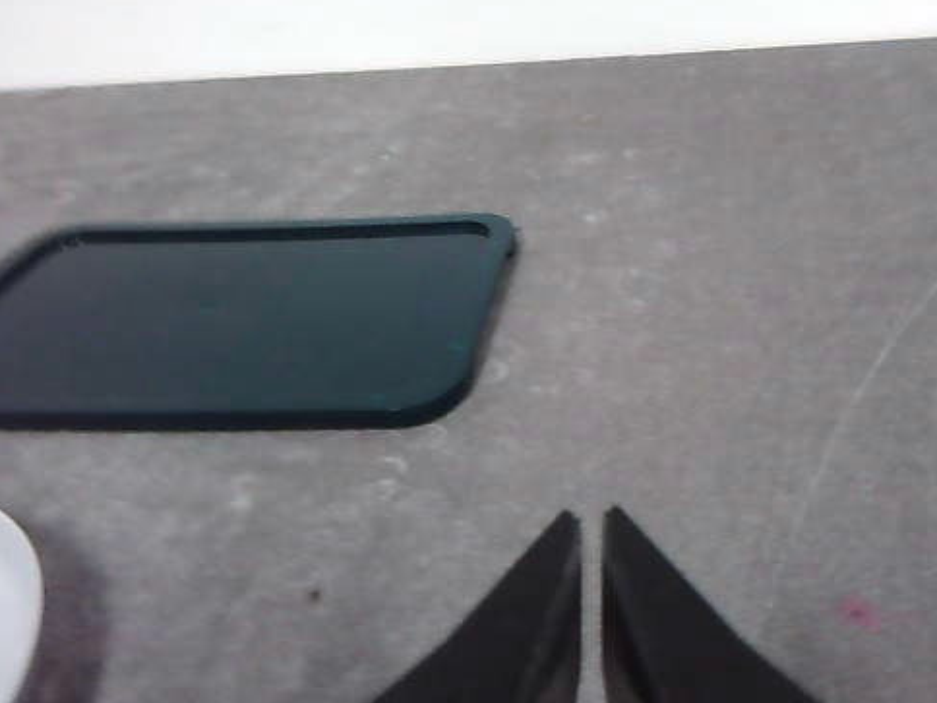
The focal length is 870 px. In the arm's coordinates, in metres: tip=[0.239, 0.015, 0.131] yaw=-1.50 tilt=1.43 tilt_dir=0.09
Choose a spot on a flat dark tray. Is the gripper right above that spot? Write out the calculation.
Flat dark tray: pixel (223, 320)
Going straight down, the gripper lands: below the picture
Error right in the picture ≈ -0.180 m
Error up in the picture ≈ 0.257 m
Picture right, in the arm's axes = (cos(yaw), sin(yaw)) = (cos(-1.50), sin(-1.50)) = (0.071, -0.997)
Picture up, in the arm's axes = (-sin(yaw), cos(yaw)) = (0.997, 0.071)
Move = error right * picture right + error up * picture up = -0.180 * (0.071, -0.997) + 0.257 * (0.997, 0.071) = (0.243, 0.198) m
New position = tip + move = (0.239, 0.015) + (0.243, 0.198) = (0.482, 0.213) m
Distance to move = sqrt(0.243^2 + 0.198^2) = 0.313 m
Lined up (within 0.02 m)? 0.313 >= 0.02, so no
